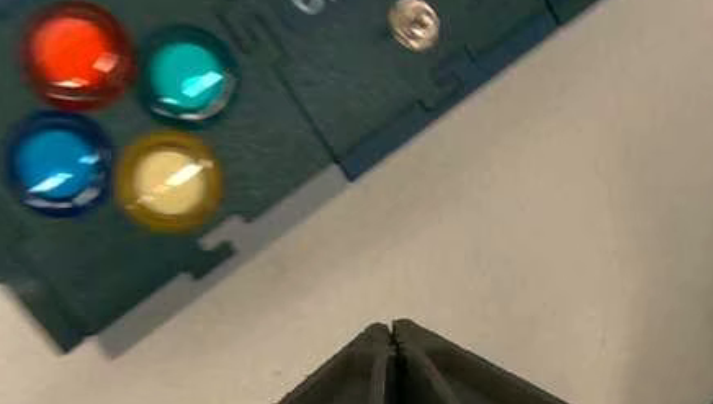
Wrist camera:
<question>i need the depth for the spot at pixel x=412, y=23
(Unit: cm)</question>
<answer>24.9cm</answer>
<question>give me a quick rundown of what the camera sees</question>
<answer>A dark green panel with interlocking edges sits on a pale surface. It has four round domed pieces in red, green, blue and yellow, plus a shiny metal round part near the top. Dark gripper tips poke in from the bottom edge.</answer>
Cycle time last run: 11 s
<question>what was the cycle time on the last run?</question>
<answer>11 s</answer>
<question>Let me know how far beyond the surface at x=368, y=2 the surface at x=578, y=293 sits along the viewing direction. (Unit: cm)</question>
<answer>13.8cm</answer>
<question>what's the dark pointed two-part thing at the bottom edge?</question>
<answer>The gripper's fingertips</answer>
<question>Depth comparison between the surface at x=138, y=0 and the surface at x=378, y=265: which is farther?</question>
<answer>the surface at x=378, y=265</answer>
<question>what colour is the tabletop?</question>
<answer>Beige / off-white</answer>
